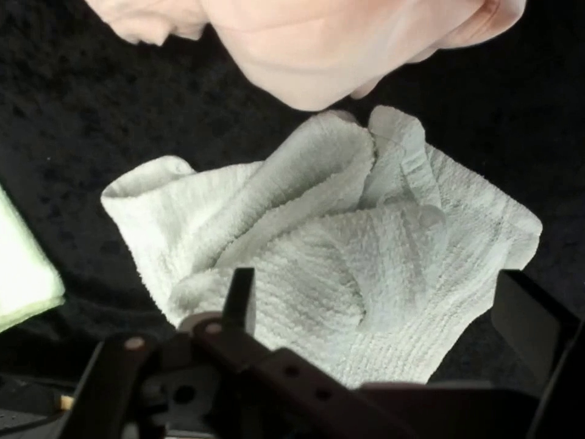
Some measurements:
Q1. How far does the camera sit from the surface at [141, 270], in centimeters?
A1. ~25.2cm

Q2. What depth would a depth sensor at the camera report for the surface at [72, 152], in centimeters?
A2. ~25.2cm

Q3. How far does the surface at [340, 375] lie from the point of view of this shot, in centimeters?
A3. ~28.2cm

Q4. From the camera's point of view, which is nearer: the surface at [225, 116] or the surface at [367, 236]?
A4. The surface at [367, 236]

